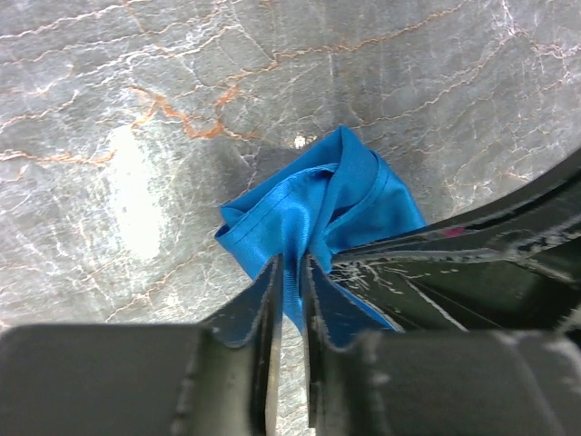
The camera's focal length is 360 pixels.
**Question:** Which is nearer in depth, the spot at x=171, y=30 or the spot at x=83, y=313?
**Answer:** the spot at x=171, y=30

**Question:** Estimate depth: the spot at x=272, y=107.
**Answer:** roughly 0.162 metres

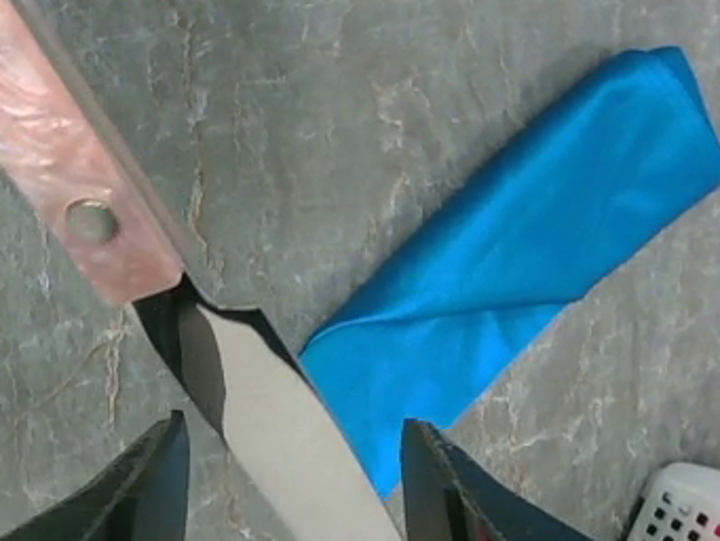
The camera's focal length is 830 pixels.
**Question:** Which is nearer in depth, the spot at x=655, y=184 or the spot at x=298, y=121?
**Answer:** the spot at x=298, y=121

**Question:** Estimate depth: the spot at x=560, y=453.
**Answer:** roughly 0.445 metres

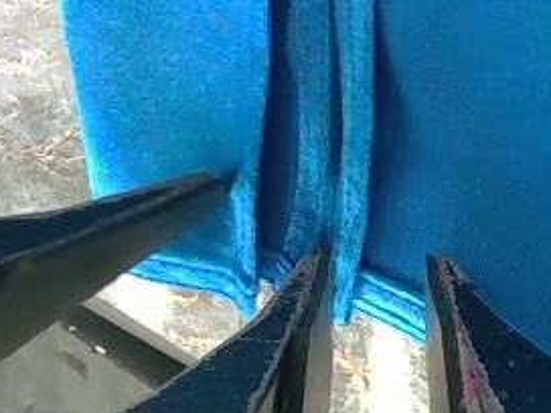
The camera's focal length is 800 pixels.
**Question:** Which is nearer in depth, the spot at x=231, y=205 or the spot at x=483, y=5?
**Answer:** the spot at x=483, y=5

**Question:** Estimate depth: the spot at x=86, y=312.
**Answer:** roughly 0.288 metres

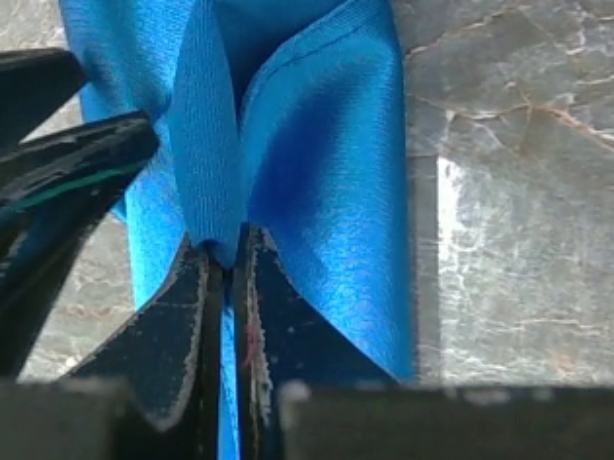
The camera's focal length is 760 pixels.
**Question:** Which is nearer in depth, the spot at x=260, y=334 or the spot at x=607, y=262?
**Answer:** the spot at x=260, y=334

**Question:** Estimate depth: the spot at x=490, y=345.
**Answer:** roughly 0.185 metres

